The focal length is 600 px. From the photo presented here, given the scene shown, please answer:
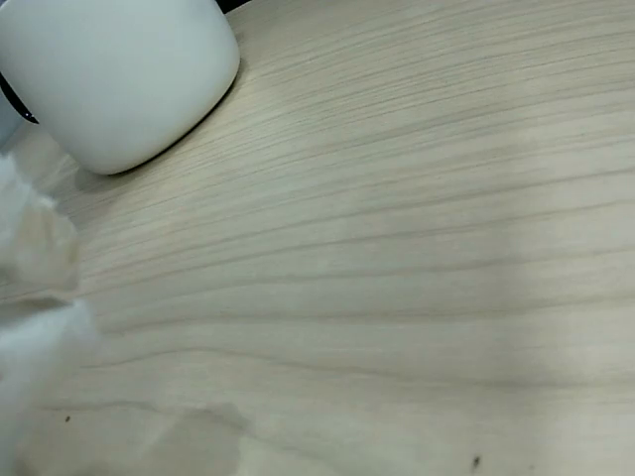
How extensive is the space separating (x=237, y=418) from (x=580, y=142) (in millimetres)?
74

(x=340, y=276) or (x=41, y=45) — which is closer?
(x=340, y=276)

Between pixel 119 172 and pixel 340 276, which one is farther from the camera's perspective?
pixel 119 172

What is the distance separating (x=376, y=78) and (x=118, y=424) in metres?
0.101

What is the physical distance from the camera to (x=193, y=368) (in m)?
0.102

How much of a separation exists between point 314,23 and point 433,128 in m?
0.102

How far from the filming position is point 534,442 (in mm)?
64

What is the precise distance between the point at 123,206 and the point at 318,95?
0.068m

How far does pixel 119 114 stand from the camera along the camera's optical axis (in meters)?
0.158

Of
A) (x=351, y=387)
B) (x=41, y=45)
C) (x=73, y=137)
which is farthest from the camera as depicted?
(x=73, y=137)

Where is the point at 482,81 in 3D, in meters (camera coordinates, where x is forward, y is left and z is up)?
(0.120, -0.030, 0.037)

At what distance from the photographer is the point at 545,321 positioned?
74mm

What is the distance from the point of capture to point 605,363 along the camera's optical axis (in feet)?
0.215

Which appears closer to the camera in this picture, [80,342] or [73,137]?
[80,342]

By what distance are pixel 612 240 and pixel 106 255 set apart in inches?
5.02

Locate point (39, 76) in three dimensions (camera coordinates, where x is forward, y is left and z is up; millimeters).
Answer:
(142, 89, 51)

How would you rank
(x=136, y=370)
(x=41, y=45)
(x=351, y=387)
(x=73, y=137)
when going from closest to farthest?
1. (x=351, y=387)
2. (x=136, y=370)
3. (x=41, y=45)
4. (x=73, y=137)

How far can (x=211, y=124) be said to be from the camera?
0.174 m

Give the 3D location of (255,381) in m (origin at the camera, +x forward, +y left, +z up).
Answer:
(0.093, 0.014, -0.021)

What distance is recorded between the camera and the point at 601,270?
0.246ft

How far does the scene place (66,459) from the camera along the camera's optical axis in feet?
0.332

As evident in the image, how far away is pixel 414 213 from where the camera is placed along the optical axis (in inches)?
4.01

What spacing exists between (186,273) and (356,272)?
4.4 cm
